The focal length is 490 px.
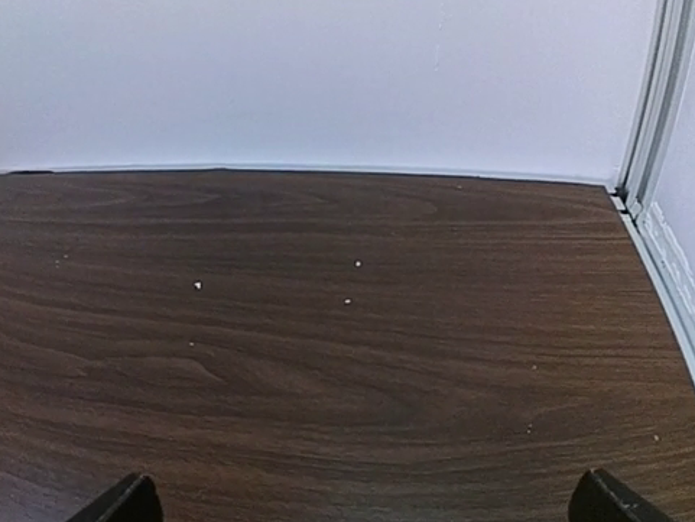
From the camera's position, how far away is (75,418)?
0.248 metres

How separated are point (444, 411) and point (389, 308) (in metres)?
0.083

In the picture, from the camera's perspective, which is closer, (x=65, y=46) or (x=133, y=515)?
(x=133, y=515)

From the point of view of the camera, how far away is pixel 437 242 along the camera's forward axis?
14.35 inches

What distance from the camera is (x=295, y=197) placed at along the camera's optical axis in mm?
422

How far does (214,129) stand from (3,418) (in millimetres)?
330

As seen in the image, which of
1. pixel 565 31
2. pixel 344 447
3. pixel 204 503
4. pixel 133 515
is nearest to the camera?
pixel 133 515

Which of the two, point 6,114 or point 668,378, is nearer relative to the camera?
point 668,378

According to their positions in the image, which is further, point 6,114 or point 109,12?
point 6,114

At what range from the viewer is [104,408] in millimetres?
255

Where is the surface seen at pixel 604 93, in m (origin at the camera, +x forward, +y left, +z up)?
(0.389, -0.235, 0.153)

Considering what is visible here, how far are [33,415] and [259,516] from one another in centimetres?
15.7

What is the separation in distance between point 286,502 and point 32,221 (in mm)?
378

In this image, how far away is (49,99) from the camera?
1.527 ft

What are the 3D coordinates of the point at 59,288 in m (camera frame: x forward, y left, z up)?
(0.338, 0.224, -0.023)

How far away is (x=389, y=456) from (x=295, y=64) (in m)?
0.339

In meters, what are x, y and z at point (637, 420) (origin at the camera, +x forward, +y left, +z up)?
(0.232, -0.162, -0.090)

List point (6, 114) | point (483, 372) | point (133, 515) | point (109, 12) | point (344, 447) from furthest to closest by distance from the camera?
point (6, 114), point (109, 12), point (483, 372), point (344, 447), point (133, 515)

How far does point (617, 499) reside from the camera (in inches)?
2.95

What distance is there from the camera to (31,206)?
43.9cm

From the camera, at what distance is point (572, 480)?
210mm

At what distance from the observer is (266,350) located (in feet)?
0.950

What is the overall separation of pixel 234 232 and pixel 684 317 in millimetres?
347
